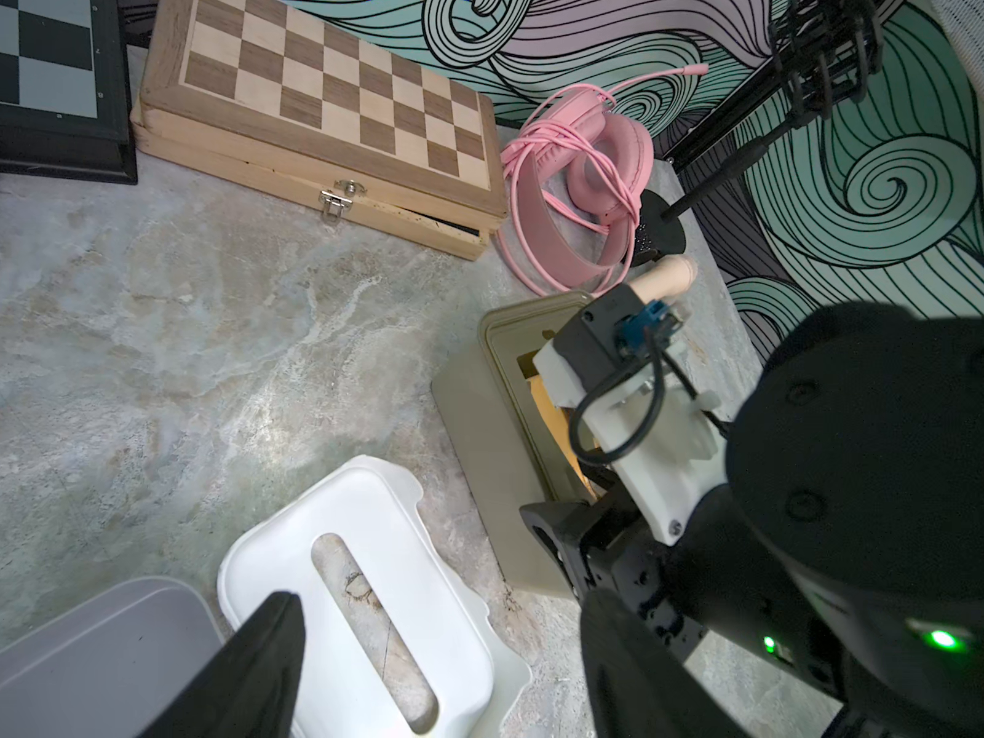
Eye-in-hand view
[INFO] pre-approach TCP alignment for the wooden chessboard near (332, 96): 3.5 inches left; 5.0 inches up.
[INFO] the wooden chessboard approach-axis distance ahead of gripper: 13.1 inches.
